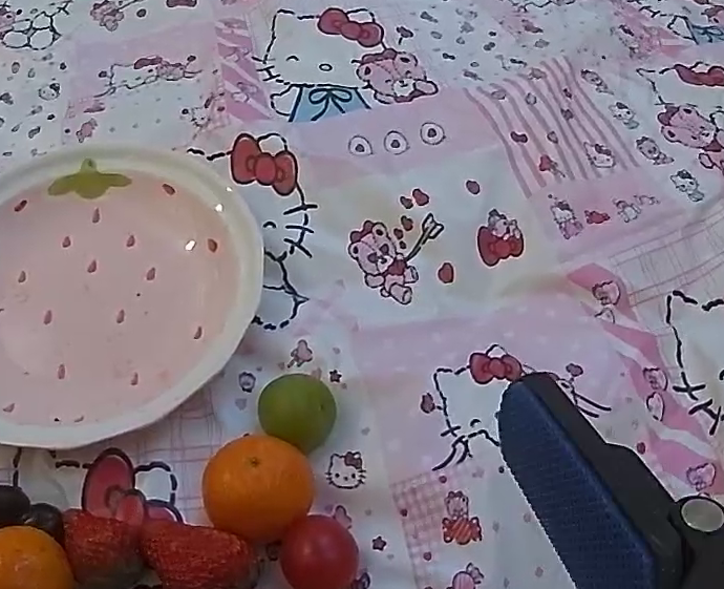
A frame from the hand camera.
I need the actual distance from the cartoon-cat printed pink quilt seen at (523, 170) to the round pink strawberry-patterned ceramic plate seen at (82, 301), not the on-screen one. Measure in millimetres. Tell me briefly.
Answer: Best guess: 252 mm.
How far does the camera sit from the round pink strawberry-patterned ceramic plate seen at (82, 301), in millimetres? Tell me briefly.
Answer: Depth: 323 mm.
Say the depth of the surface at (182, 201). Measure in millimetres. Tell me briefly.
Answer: Approximately 353 mm.
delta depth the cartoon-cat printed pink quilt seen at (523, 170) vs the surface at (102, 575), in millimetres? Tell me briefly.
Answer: 137 mm, approximately.
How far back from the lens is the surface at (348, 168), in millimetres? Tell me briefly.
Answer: The surface at (348, 168) sits about 357 mm away.
